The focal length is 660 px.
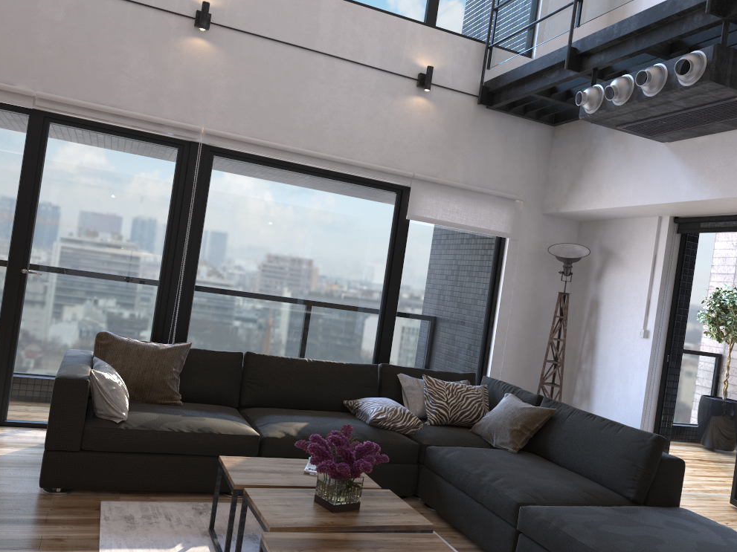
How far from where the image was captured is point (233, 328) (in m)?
4.77

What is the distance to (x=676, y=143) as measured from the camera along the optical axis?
172 inches

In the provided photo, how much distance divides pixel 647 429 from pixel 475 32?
3.37 metres

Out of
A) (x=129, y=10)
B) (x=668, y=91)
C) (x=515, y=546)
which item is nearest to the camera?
(x=515, y=546)

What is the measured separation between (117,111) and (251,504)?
2.92 meters

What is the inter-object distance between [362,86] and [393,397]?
7.60 ft

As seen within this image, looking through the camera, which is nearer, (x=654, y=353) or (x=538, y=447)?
(x=538, y=447)

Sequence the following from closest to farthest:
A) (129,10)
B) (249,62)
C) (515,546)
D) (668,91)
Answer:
(515,546) < (668,91) < (129,10) < (249,62)

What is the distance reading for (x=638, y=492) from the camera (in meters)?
3.26

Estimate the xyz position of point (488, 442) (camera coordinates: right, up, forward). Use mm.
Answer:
(754, -1042, 4120)

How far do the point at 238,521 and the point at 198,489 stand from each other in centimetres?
38

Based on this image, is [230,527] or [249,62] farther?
[249,62]

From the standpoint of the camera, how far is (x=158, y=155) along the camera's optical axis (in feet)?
14.9

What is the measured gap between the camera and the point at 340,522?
2391 mm

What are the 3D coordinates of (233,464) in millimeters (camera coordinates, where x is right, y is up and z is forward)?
(-600, -837, 2911)

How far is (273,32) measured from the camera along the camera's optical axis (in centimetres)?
472

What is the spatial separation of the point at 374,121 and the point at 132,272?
2.08 m

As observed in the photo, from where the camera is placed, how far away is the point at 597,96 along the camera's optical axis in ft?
13.1

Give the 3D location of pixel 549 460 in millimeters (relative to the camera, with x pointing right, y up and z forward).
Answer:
(1064, -1086, 3877)

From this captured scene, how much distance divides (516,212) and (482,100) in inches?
37.5

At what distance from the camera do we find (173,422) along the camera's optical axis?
3456 millimetres

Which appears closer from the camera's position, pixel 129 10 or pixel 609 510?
pixel 609 510

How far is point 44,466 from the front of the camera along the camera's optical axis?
316cm
